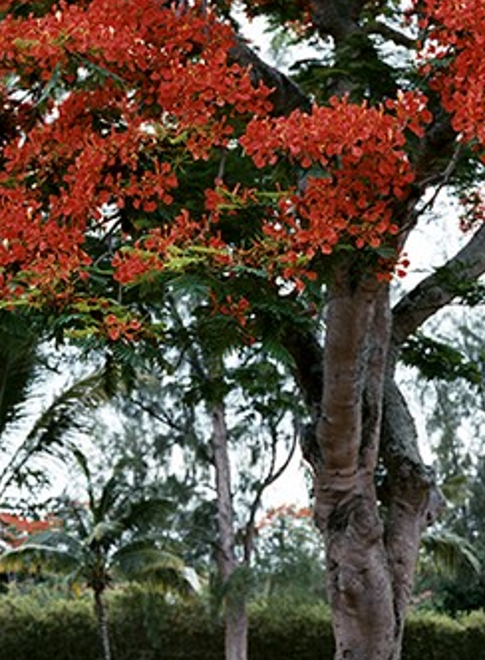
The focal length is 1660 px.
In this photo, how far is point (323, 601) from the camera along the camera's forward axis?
3479 cm

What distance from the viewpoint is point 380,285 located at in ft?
31.5

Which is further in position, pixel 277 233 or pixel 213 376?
pixel 213 376

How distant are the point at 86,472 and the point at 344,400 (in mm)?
20323

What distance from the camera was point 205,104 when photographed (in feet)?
28.4

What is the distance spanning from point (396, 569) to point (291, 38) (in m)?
4.32

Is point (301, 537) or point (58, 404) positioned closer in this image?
point (58, 404)

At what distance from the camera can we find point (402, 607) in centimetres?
1100

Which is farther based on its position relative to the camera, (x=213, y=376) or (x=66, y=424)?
(x=66, y=424)

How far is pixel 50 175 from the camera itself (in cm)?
919

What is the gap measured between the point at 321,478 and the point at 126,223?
2299 mm

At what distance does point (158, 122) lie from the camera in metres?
8.73

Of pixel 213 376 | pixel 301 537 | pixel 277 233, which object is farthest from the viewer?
pixel 301 537

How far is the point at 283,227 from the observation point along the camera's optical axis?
8212 mm

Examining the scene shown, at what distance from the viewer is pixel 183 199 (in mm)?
9133

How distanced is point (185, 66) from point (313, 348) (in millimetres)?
2565

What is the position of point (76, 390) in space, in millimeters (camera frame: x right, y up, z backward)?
(-2462, -899, -24520)

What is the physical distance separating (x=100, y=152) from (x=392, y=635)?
4000mm

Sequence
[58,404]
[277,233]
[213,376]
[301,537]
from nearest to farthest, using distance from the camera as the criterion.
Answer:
[277,233]
[213,376]
[58,404]
[301,537]

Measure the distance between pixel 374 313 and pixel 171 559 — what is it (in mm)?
21422

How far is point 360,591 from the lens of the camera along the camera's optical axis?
1053 centimetres

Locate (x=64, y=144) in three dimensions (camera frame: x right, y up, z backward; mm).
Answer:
(-946, 985, -8867)

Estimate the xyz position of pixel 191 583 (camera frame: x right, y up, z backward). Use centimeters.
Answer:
(-98, -491, -3189)
